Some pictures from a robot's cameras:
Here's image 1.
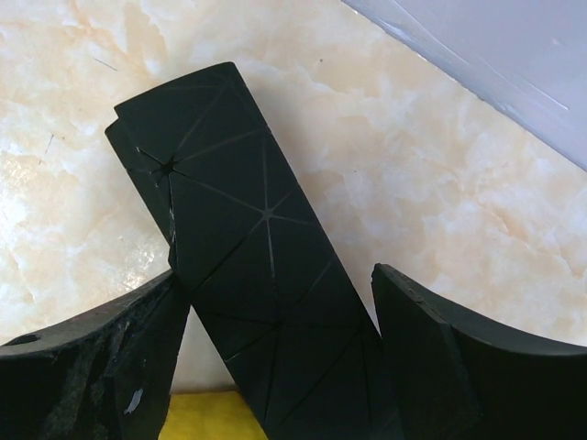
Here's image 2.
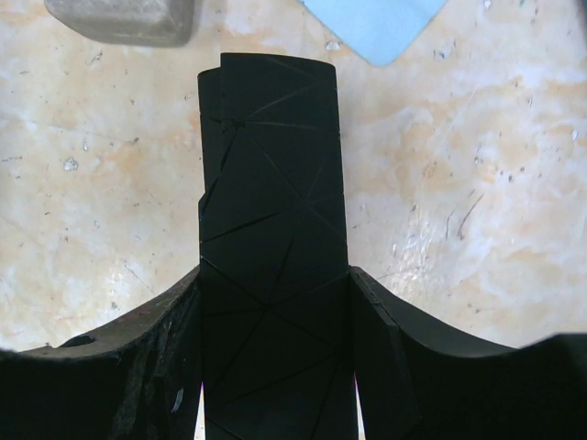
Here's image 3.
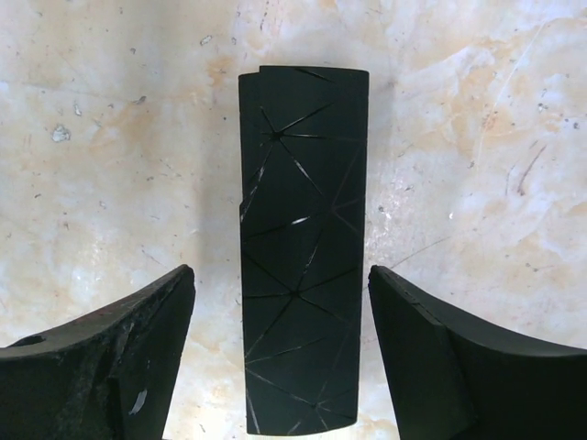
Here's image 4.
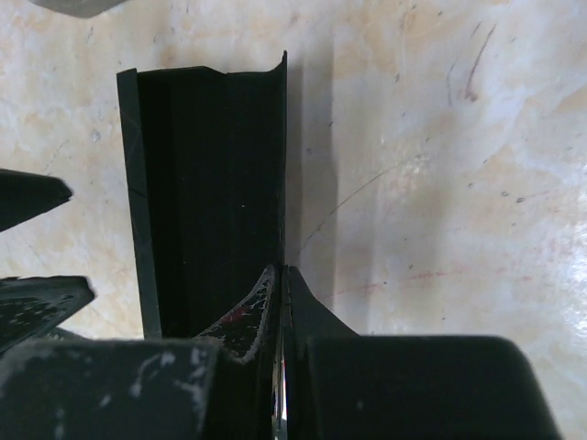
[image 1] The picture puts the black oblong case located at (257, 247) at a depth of 12.2 cm.
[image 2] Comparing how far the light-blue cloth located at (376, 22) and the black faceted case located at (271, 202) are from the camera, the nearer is the black faceted case.
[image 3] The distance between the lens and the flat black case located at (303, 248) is 13.9 cm.
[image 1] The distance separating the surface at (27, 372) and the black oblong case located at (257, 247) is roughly 7.4 cm.
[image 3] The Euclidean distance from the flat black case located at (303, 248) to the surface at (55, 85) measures 14.4 cm.
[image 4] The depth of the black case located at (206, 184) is 19.3 cm.
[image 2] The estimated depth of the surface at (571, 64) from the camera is 18.8 cm.
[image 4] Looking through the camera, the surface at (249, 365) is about 4.4 cm away.
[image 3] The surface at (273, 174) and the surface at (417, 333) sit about 7.5 cm from each other.
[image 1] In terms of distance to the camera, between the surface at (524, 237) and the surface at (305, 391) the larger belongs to the surface at (524, 237).
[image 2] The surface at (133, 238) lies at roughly 21.7 cm from the camera.
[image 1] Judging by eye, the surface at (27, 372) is 5.5 cm from the camera.
